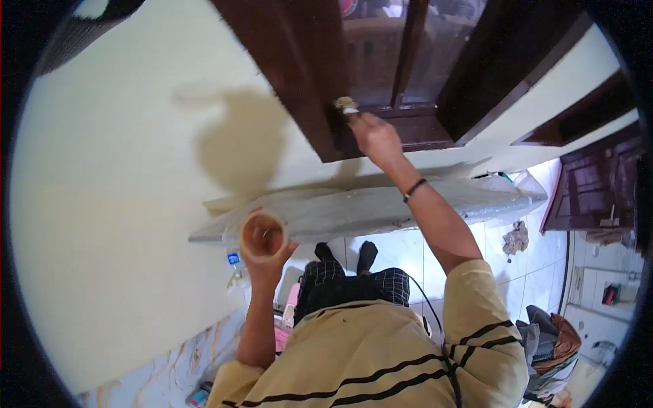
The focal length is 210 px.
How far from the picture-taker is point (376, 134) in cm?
34.8

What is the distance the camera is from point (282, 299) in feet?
3.910

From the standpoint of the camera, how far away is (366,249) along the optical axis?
3.991 feet

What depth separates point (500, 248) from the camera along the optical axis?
105.9 cm

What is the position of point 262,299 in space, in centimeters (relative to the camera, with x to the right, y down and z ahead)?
(-11.5, 15.9, 31.2)

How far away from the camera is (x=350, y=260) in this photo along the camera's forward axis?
121.6 centimetres

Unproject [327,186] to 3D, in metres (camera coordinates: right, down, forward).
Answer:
(-0.012, -0.068, 0.823)

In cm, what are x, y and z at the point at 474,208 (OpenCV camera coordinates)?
(38.4, 1.1, 46.2)

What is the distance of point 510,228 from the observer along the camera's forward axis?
1.029 metres

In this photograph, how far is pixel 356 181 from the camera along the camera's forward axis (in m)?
0.838

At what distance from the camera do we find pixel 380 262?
1180 mm

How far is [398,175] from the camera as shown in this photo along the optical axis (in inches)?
14.55
